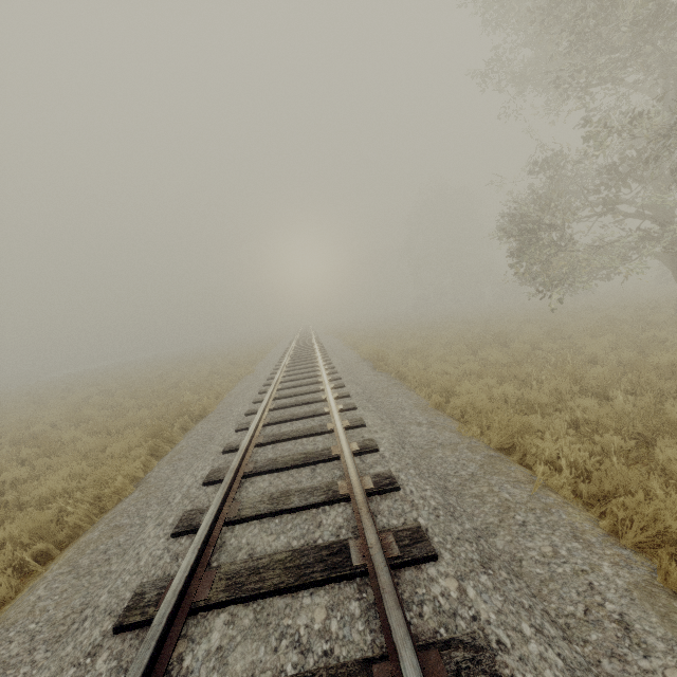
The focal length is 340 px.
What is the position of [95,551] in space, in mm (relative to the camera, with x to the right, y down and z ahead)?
(-2744, 2409, 3826)

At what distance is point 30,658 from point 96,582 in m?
0.73

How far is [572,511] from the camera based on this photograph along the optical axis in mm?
3377

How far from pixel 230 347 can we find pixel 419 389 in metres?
32.8

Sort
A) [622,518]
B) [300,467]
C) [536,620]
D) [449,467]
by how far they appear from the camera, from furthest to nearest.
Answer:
[300,467], [449,467], [622,518], [536,620]

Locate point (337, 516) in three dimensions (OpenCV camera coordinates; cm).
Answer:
(-1, 183, 348)

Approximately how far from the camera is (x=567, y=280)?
1387cm

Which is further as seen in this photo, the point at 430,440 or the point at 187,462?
the point at 187,462

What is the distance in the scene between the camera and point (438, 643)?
2006 millimetres

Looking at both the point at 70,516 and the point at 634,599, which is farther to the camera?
the point at 70,516

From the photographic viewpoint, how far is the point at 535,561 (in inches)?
107

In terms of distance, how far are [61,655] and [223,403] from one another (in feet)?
26.2

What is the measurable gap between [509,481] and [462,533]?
4.16ft

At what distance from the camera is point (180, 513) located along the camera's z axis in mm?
4055

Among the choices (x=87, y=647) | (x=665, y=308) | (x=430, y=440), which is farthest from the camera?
(x=665, y=308)

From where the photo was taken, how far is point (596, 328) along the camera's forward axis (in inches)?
464

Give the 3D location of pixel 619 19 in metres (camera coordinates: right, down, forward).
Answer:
(7.64, -8.67, 9.20)

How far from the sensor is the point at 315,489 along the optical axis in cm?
399

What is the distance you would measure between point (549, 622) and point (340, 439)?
10.1 feet

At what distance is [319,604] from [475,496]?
6.72 ft

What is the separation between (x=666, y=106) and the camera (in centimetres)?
1255

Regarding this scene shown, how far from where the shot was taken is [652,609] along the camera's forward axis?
2227 mm

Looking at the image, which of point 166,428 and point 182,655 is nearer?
point 182,655
